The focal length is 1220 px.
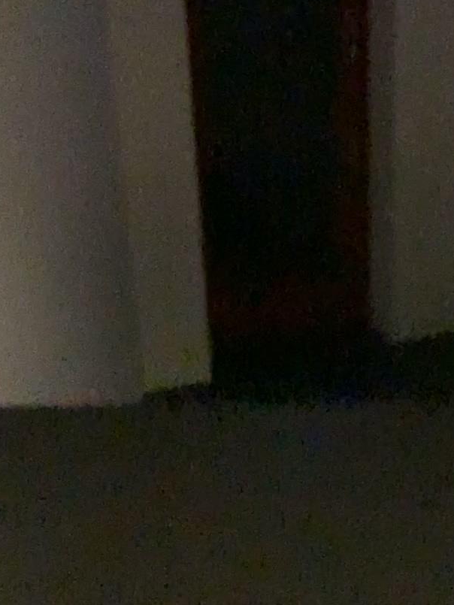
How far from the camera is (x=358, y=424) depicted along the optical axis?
8.98 feet

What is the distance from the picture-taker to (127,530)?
2.40 m

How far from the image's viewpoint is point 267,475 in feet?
8.41

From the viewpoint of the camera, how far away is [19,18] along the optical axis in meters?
4.02

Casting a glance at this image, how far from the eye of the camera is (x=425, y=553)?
2267mm

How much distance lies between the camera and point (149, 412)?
9.47 feet
